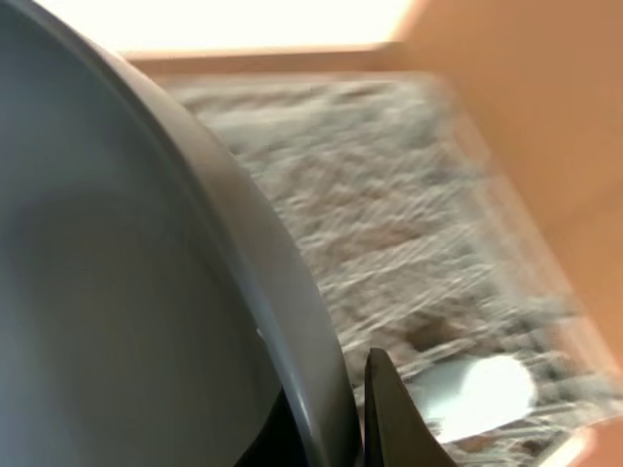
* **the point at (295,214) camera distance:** 0.47 meters
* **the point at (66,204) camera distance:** 0.13 meters
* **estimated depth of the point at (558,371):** 0.46 meters
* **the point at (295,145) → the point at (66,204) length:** 0.39 meters
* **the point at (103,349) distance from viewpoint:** 0.14 meters
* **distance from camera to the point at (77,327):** 0.14 meters
